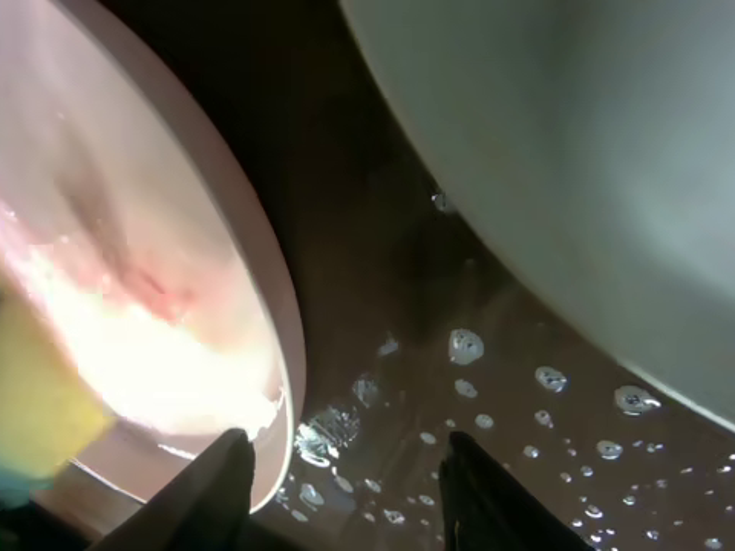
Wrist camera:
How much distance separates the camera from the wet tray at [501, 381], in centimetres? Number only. 11.1
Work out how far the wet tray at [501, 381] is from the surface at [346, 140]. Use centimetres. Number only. 6.2
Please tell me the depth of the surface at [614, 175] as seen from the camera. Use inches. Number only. 3.0
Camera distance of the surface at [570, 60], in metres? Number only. 0.075
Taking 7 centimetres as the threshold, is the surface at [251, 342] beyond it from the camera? yes
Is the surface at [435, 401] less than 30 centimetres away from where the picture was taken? yes
